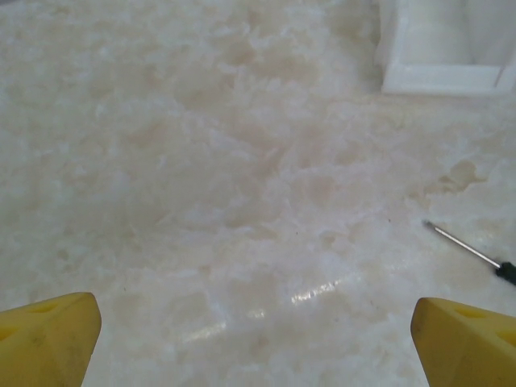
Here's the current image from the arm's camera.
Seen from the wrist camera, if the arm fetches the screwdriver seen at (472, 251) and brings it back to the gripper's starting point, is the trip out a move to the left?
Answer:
No.
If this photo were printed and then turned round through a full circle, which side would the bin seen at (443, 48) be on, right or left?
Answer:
Right.
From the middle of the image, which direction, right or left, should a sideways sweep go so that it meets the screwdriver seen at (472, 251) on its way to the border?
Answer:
Right.
